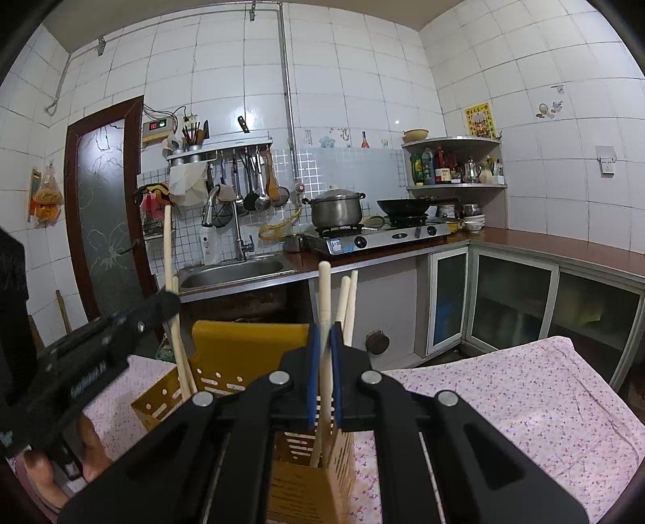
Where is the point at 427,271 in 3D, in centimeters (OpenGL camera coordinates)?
(50.0, -3.0, -112.9)

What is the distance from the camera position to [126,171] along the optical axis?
40.65 inches

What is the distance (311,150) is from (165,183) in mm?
860

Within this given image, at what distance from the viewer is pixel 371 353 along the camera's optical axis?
3.833 feet

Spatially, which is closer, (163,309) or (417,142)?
(163,309)

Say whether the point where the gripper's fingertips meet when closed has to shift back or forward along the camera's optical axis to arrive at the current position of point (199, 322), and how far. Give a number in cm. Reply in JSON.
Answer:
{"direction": "forward", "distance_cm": 5.6}

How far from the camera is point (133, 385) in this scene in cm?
30.1

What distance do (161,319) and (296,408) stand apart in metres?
0.119

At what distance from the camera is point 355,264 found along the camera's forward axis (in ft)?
3.117

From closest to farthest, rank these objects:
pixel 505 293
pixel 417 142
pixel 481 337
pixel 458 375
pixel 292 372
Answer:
pixel 292 372 < pixel 458 375 < pixel 505 293 < pixel 481 337 < pixel 417 142

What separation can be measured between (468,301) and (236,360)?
1414 mm

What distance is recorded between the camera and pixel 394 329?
1200 mm

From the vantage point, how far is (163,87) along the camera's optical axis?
98.4 cm

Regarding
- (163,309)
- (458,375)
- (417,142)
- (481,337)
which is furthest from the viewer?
(417,142)

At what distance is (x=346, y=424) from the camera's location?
6.2 centimetres

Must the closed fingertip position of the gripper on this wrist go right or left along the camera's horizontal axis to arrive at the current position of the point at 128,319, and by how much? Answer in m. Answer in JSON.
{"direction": "left", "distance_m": 0.118}

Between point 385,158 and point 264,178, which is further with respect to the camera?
point 385,158

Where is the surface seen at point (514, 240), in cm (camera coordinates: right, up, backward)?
(103.0, 13.0, -104.5)

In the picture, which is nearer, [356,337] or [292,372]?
[292,372]

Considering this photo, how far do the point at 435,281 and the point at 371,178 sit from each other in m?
0.819

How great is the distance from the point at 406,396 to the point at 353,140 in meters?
1.658

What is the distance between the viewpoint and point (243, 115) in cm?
121.5

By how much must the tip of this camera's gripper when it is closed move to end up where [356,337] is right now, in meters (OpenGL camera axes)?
(0.153, -0.302, -0.988)

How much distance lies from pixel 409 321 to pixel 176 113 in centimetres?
176.2

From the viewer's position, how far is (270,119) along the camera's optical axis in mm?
1275

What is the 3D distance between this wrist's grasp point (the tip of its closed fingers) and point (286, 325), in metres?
0.051

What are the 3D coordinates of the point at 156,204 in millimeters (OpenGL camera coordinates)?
(-917, 331, -1113)
